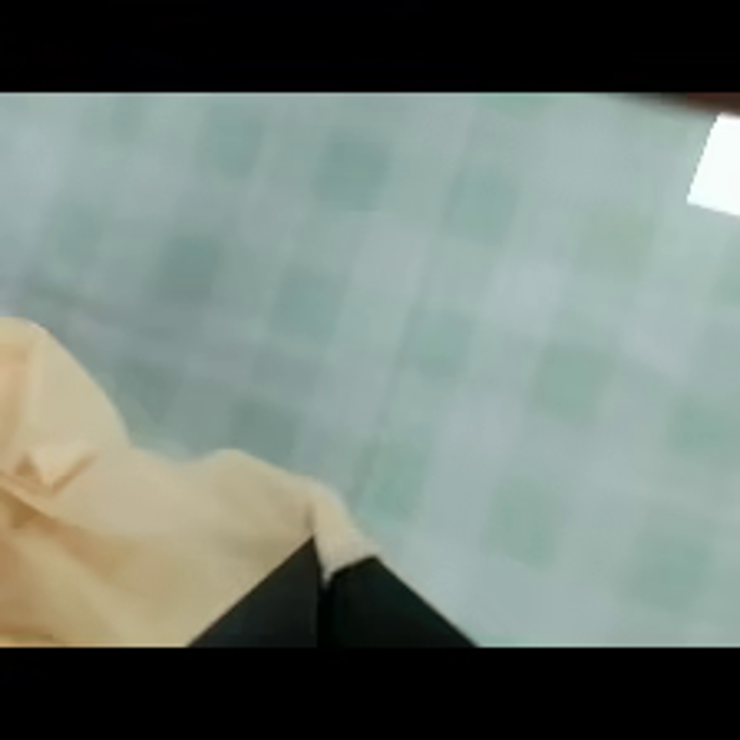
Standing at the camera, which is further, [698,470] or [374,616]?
[698,470]

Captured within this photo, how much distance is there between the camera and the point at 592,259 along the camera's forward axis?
0.41 metres

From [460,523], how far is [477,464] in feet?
0.11

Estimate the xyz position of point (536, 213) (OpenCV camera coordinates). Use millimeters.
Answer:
(119, -109, 417)

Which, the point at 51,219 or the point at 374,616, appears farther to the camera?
the point at 51,219

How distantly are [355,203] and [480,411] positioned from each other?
137 mm

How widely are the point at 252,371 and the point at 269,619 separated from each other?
0.30m

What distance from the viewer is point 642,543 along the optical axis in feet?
1.29

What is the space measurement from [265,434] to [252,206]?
0.13 m

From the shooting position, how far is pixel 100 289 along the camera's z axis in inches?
17.62

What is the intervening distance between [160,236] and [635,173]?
26.8 cm

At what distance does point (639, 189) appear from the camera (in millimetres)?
411

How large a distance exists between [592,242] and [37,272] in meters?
0.32

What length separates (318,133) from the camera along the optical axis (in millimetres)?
432

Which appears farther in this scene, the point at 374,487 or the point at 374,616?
the point at 374,487

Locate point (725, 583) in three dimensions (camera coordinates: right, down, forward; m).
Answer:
(0.206, 0.087, 0.387)

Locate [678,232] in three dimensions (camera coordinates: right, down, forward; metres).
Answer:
(0.192, -0.096, 0.407)

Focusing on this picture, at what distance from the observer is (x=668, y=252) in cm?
40.7

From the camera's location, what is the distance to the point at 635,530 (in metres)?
0.40

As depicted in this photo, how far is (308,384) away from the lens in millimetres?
426

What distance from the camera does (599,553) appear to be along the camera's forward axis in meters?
0.40
